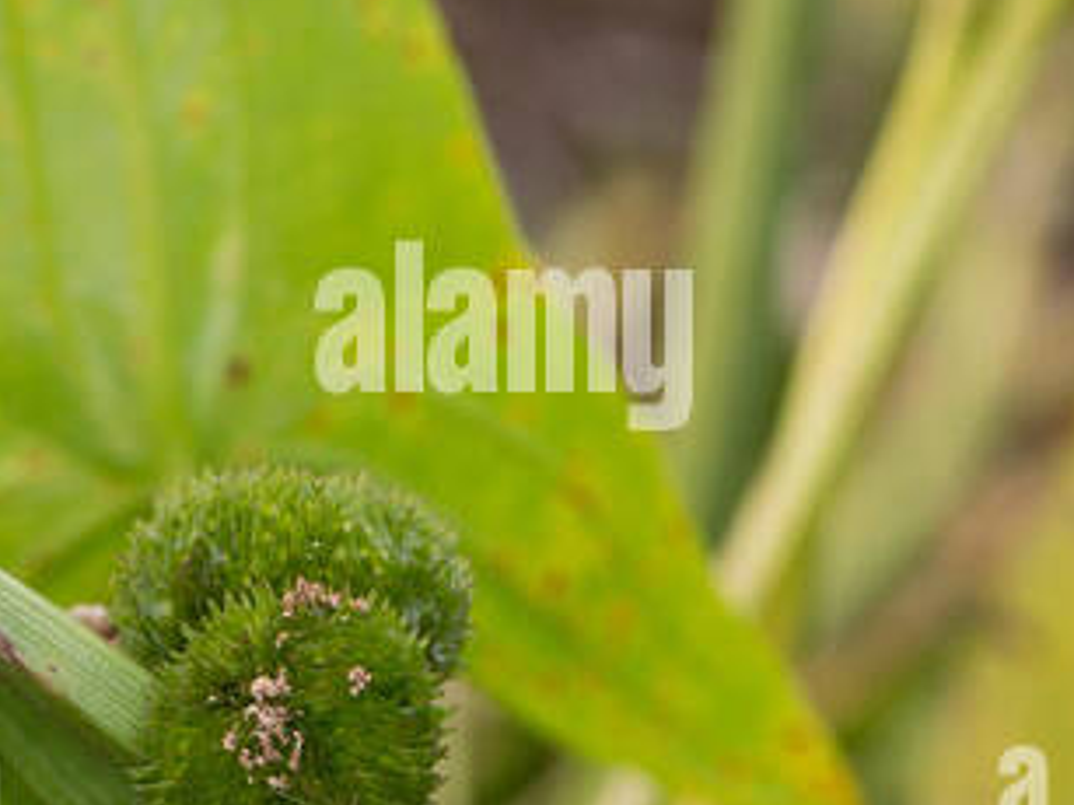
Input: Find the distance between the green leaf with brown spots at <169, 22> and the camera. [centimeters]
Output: Roughly 23.1 cm.
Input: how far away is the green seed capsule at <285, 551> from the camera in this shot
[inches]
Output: Depth: 7.5 in.
